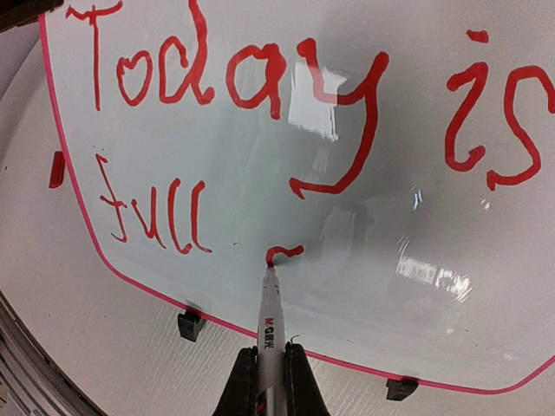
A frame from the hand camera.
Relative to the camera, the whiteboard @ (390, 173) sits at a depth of 10.4 cm.
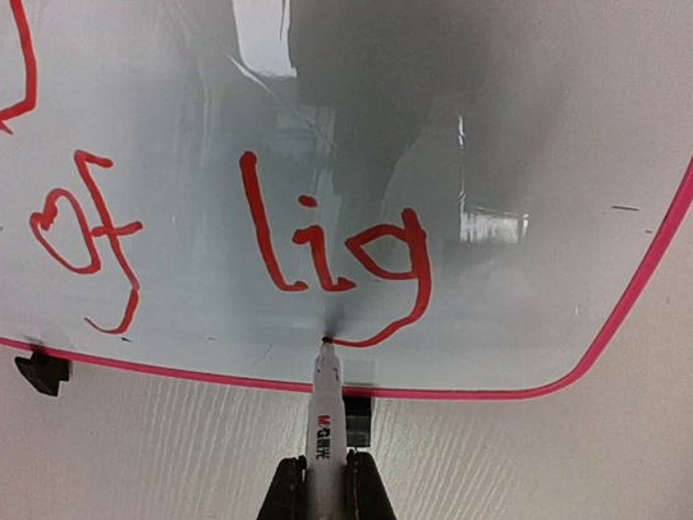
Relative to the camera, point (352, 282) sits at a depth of 12.8 cm.
